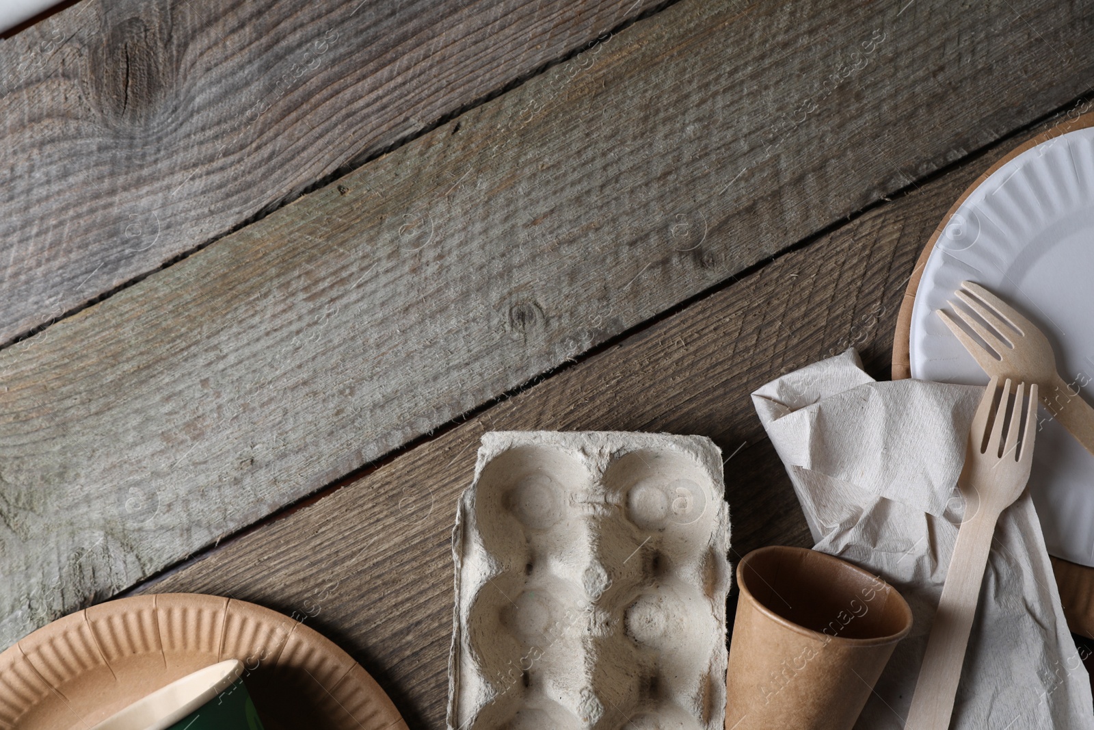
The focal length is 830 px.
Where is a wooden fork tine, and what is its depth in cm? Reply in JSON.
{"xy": [999, 421], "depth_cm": 34.0}
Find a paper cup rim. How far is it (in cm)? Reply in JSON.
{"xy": [809, 631], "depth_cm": 30.3}
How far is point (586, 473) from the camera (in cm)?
35.4
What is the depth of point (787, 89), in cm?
38.0
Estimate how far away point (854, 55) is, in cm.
38.0
